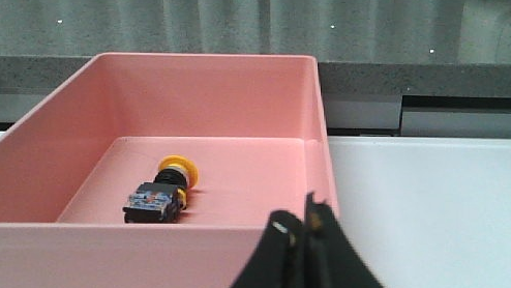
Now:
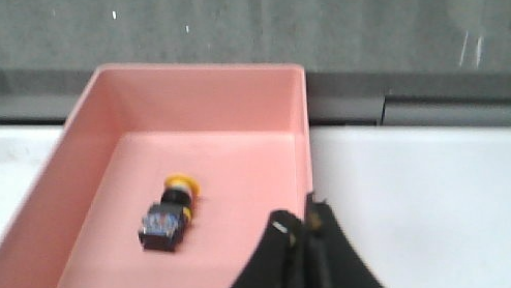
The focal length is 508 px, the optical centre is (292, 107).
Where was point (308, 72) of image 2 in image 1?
[321, 62]
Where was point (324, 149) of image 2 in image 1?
[337, 149]
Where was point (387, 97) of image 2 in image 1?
[404, 100]
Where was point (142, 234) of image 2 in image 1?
[128, 209]
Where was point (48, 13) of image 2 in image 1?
[52, 23]
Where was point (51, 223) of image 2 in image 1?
[25, 187]
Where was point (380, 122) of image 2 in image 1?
[397, 133]
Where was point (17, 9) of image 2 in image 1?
[21, 20]
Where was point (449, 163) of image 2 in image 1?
[477, 162]
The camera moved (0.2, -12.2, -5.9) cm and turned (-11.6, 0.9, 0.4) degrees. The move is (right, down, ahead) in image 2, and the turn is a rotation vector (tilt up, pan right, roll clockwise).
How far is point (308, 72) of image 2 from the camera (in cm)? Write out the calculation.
Same point in image 1: (321, 62)
Lens distortion: small
Corrected for the turn = (321, 62) rotated by (11.6, -0.9, -0.4) degrees = (313, -45)
Disparity in y = -45 - 72 = -117 px
Pixels from centre = -45 - 107 = -152 px
Depth = (focal length · move down - pixels from centre · move ahead) / disparity = (508 · (-12.2) - (-152) · (-5.9)) / (-117) = (-6197.6 - 896.8) / (-117) = -7094.4 / (-117) = 60.6 cm
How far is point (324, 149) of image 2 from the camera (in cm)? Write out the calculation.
Same point in image 1: (337, 149)
Lens distortion: small
Corrected for the turn = (337, 149) rotated by (11.6, -0.9, -0.4) degrees = (329, 45)
Disparity in y = 45 - 149 = -104 px
Pixels from centre = 45 - 107 = -62 px
Depth = (focal length · move down - pixels from centre · move ahead) / disparity = (508 · (-12.2) - (-62) · (-5.9)) / (-104) = (-6197.6 - 365.8) / (-104) = -6563.4 / (-104) = 63.1 cm
